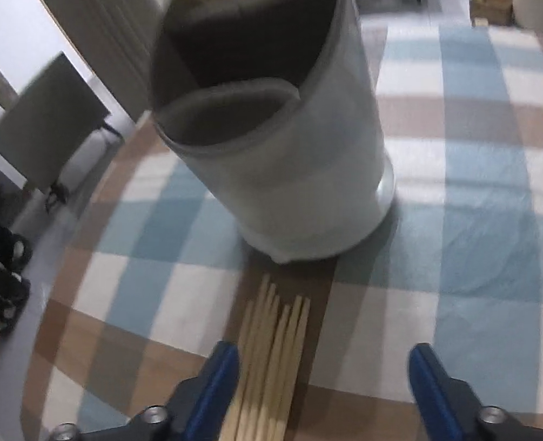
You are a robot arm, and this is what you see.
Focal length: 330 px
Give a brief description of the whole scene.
A pale, cup-like container with a dark inside stands on a table covered by a patterned cloth. A bundle of thin, light-coloured sticks lies in front of it, near the robot's gripper. Some dark objects can be seen off to the left, beyond the table.
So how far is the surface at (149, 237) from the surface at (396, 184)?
roughly 21 cm
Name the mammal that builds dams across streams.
The beaver
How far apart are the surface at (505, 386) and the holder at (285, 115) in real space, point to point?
roughly 17 cm
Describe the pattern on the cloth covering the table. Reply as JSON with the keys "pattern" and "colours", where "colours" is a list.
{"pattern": "checked", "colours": ["blue", "brown", "white"]}
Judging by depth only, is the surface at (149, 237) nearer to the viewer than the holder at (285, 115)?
no
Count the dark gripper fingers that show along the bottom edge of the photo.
Two fingers
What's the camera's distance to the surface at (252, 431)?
roughly 16 cm
